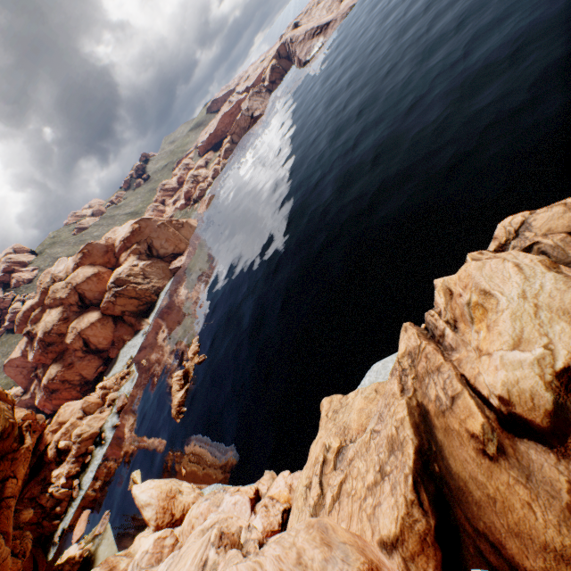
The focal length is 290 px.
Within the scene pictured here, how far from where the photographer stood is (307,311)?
40469mm

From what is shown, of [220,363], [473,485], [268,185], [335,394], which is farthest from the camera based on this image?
[268,185]

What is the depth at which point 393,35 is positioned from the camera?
223 feet

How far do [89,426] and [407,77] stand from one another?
347 ft

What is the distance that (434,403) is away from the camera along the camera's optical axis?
11.6 metres

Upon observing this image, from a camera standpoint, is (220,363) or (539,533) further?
(220,363)

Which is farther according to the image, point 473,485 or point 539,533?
point 473,485

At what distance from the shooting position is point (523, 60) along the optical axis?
34.8 m

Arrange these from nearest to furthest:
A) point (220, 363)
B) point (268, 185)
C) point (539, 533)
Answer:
point (539, 533) < point (220, 363) < point (268, 185)

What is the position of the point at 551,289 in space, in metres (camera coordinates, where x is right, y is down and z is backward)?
(8.19, 0.12, -8.78)

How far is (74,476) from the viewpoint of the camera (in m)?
68.1

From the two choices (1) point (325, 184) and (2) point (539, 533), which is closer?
(2) point (539, 533)

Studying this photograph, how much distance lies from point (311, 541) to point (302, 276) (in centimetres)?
4143

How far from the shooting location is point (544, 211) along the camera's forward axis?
44.2 feet

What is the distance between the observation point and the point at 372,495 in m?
12.1

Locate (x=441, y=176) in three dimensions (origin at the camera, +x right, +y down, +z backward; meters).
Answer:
(19.09, -13.40, -35.00)

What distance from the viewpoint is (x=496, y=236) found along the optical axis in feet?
52.8

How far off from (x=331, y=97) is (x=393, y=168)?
159 feet

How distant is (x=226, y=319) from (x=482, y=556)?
51424mm

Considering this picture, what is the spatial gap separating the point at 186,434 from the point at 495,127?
2385 inches

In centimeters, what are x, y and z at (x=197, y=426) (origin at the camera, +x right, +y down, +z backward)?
(-1413, 2259, -4591)

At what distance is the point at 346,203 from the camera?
46.8 metres

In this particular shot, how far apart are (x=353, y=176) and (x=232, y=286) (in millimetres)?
33222
